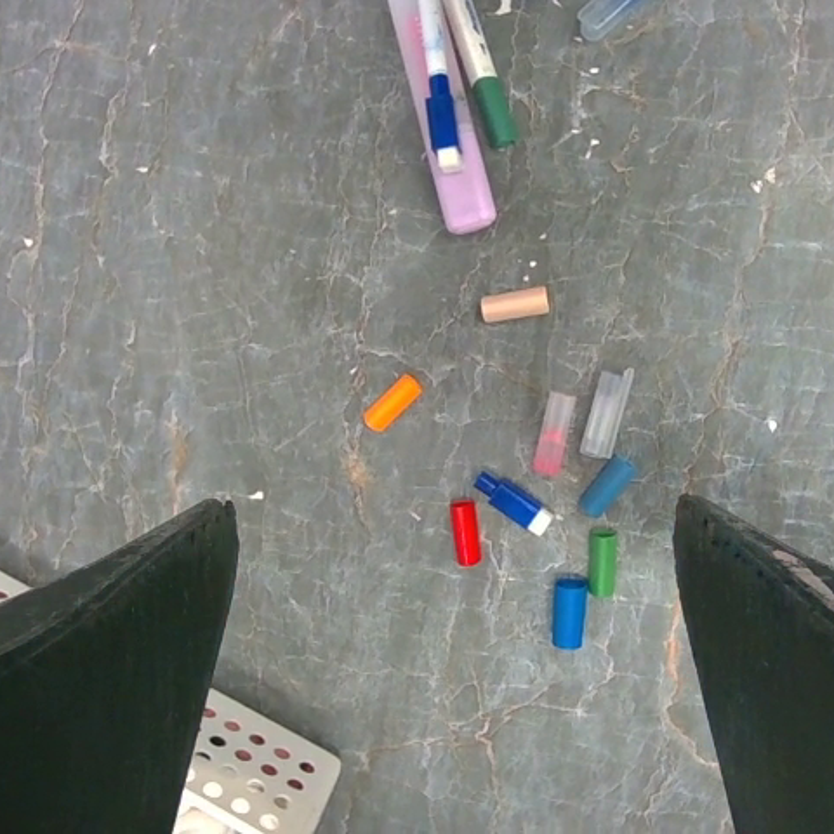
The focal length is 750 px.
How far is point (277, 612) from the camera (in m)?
0.400
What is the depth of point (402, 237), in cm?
36.3
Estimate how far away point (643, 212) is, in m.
0.340
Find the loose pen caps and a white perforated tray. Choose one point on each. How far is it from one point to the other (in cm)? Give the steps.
Loose pen caps: at (607, 487), depth ≈ 34.9 cm
White perforated tray: at (235, 765), depth ≈ 36.0 cm
Offset in the image plane ≈ 22.2 cm
Depth offset = 36.0 - 34.9 = 1.1 cm
Straight-line distance = √(offset in the image plane² + depth offset²) = √(22.2² + 1.1²) = 22.2 cm
